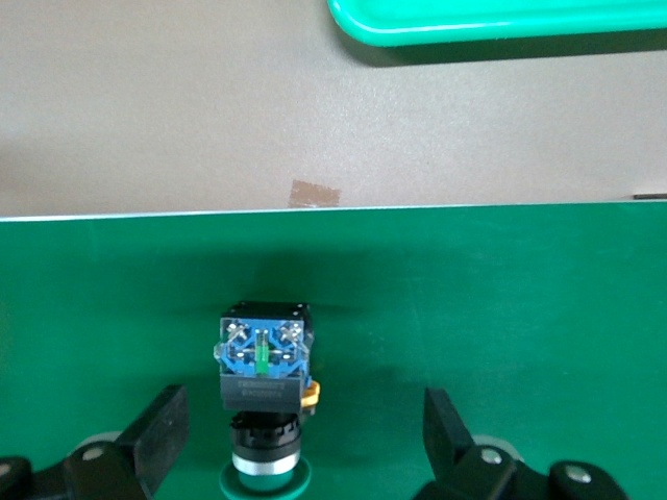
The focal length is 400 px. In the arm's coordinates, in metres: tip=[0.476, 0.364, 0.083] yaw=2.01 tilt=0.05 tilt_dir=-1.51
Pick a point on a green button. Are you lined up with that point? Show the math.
Green button: at (262, 396)
Going straight down, the gripper lands at: (309, 398)
Error right in the picture ≈ -0.015 m
Error up in the picture ≈ 0.007 m
Picture right, in the arm's axes = (cos(yaw), sin(yaw)) = (cos(2.01), sin(2.01)) = (-0.425, 0.905)
Picture up, in the arm's axes = (-sin(yaw), cos(yaw)) = (-0.905, -0.425)
Move = error right · picture right + error up · picture up = -0.015 · (-0.425, 0.905) + 0.007 · (-0.905, -0.425) = (0.000, -0.017) m
Goal = tip + move = (0.476, 0.364) + (0.000, -0.017) = (0.476, 0.347) m
Distance to move = √(0.000² + (-0.017)²) = 0.017 m
Lined up (within 0.02 m)? 0.017 < 0.02, so yes
